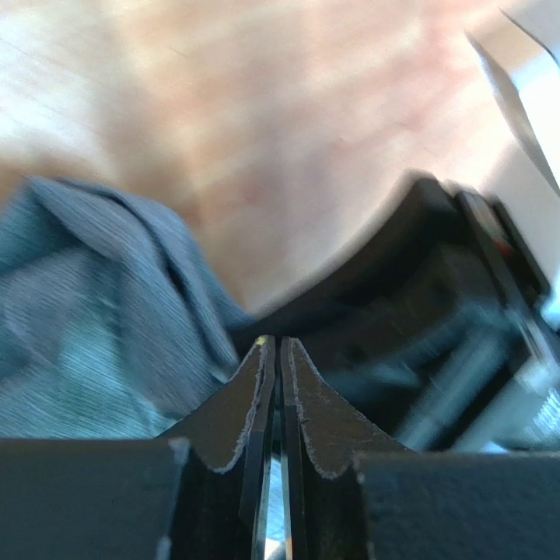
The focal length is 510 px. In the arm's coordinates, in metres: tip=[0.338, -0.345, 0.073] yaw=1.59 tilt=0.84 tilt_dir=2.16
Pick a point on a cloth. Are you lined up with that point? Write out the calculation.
Cloth: at (57, 339)
Where the gripper would land if it went straight down: (204, 304)
Gap right in the image ≈ -0.047 m
Gap up in the image ≈ 0.003 m
Image right, in the arm's axes = (cos(yaw), sin(yaw)) = (cos(1.59), sin(1.59)) = (-0.019, 1.000)
Image up, in the arm's axes = (-sin(yaw), cos(yaw)) = (-1.000, -0.019)
Move = gap right · image right + gap up · image up = -0.047 · (-0.019, 1.000) + 0.003 · (-1.000, -0.019) = (-0.002, -0.047) m
Target = tip + move = (0.338, -0.345) + (-0.002, -0.047) = (0.336, -0.392) m
Distance to move = √((-0.002)² + (-0.047)²) = 0.047 m
Lined up (within 0.02 m)? 0.047 ≥ 0.02, so no
